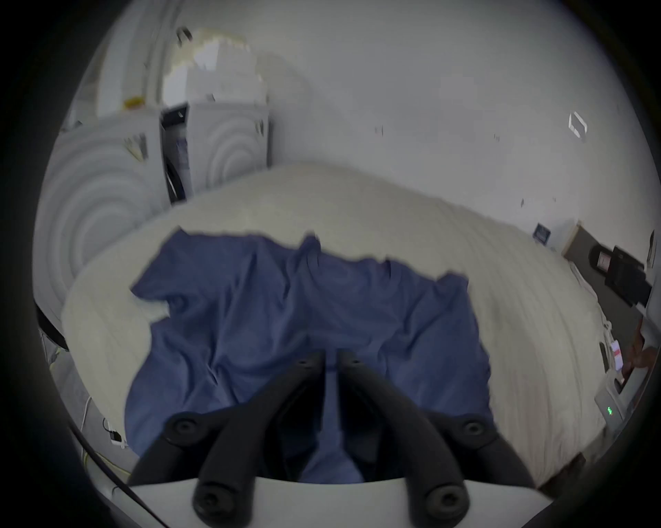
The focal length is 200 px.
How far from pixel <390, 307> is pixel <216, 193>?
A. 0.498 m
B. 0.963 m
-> A
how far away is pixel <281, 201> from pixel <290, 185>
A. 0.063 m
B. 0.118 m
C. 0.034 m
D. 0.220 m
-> B
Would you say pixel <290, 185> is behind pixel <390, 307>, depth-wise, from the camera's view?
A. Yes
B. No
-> A
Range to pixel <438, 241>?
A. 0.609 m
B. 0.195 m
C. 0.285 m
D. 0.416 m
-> D
